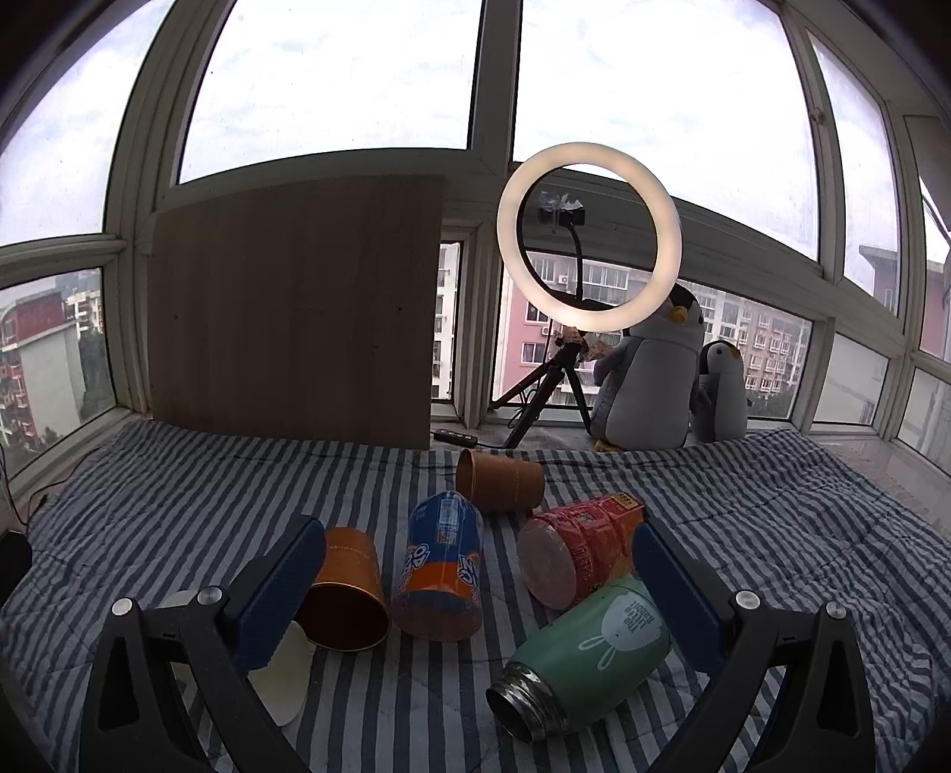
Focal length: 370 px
If the camera fired its flash, would the orange paper cup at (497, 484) catch more of that light than the green flask?
Options: yes | no
no
Which statement about distance from the camera is true: the green flask is nearer or the orange paper cup is nearer?
Options: the green flask is nearer | the orange paper cup is nearer
the green flask is nearer
